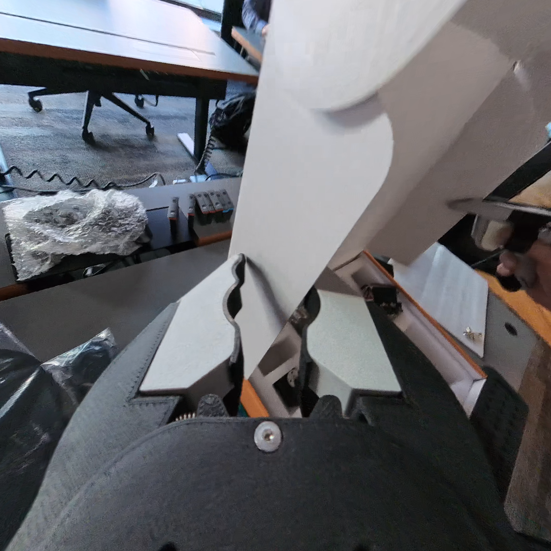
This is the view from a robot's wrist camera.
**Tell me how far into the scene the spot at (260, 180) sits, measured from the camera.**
0.11 meters.

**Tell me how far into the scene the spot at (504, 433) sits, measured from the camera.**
0.40 meters.

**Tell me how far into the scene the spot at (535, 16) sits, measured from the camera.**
0.14 meters.

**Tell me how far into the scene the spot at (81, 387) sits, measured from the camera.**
0.25 meters.

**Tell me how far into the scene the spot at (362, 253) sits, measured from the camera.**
0.45 meters.

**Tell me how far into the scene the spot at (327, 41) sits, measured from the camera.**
0.06 meters.

